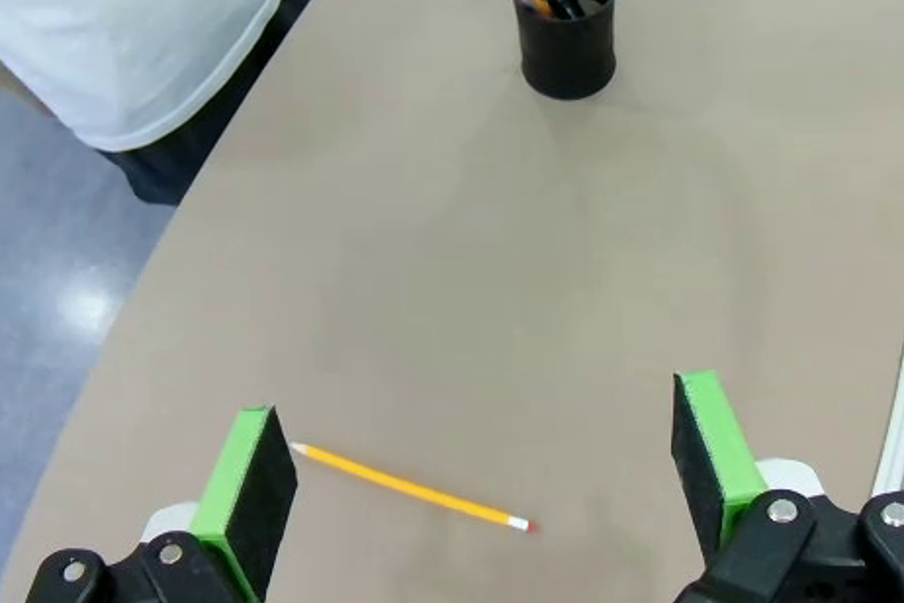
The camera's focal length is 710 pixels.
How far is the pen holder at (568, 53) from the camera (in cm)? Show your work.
Physical span ≈ 7.1 cm
Edge pixels: (519, 22), (611, 22)
Apparent span = 611 − 519 = 92 px
Depth = focal length × physical span ÷ apparent span = 710 × 7.1 ÷ 92 = 54.8 cm
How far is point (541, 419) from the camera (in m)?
0.475
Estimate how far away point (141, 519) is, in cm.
47.7
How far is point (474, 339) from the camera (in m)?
0.511
